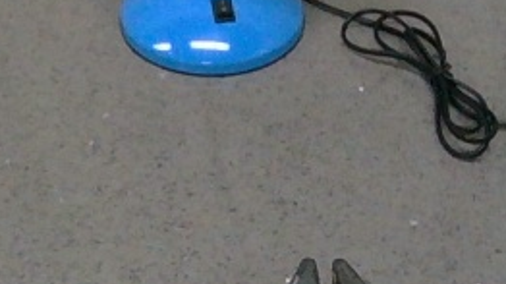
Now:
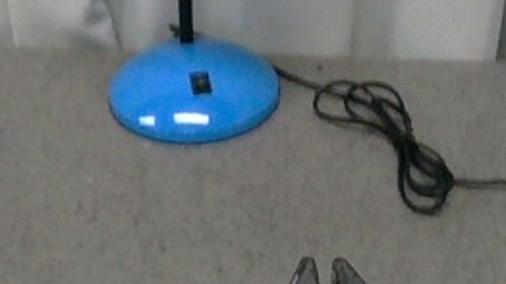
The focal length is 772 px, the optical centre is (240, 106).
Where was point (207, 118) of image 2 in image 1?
[228, 47]
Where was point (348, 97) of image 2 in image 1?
[378, 27]
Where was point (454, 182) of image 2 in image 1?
[497, 125]
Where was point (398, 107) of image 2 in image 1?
[433, 39]
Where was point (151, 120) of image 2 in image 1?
[167, 48]
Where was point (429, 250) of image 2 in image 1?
[471, 199]
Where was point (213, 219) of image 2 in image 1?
[241, 161]
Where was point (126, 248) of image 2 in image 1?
[150, 193]
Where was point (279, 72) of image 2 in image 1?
out of view
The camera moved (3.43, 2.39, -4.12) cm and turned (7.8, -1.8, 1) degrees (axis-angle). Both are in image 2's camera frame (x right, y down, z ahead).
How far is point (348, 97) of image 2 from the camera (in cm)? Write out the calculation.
Same point in image 1: (378, 27)
Lens distortion: small
Corrected for the turn = (378, 27) rotated by (-7.8, 1.8, -1) degrees = (402, 130)
Disparity in x = 402 - 348 = 54 px
Pixels from centre = 402 - 240 = 162 px
Depth = (focal length × move right - pixels from centre × move ahead) / disparity = (772 × 3.43 - 162 × (-4.12)) / 54 = (2647.96 - (-667.44)) / 54 = 3315.4 / 54 = 61.4 cm
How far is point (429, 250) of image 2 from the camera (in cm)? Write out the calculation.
Same point in image 1: (471, 199)
Lens distortion: small
Corrected for the turn = (471, 199) rotated by (-7.8, 1.8, -1) degrees = (507, 305)
Disparity in x = 507 - 429 = 78 px
Pixels from centre = 507 - 240 = 267 px
Depth = (focal length × move right - pixels from centre × move ahead) / disparity = (772 × 3.43 - 267 × (-4.12)) / 78 = (2647.96 - (-1100.04)) / 78 = 3748 / 78 = 48.1 cm
